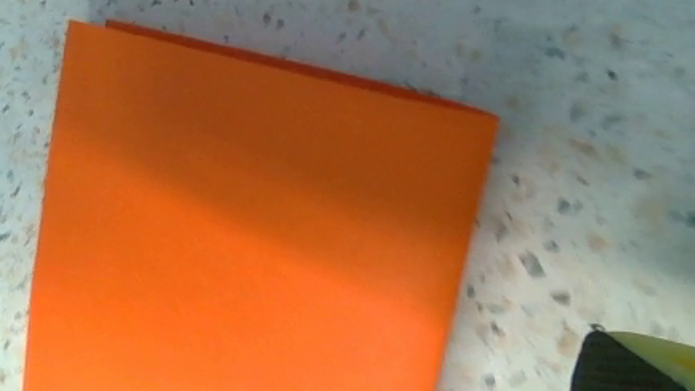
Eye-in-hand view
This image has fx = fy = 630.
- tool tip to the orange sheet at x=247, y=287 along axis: 0.035 meters
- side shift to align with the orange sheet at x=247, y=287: left 0.005 meters
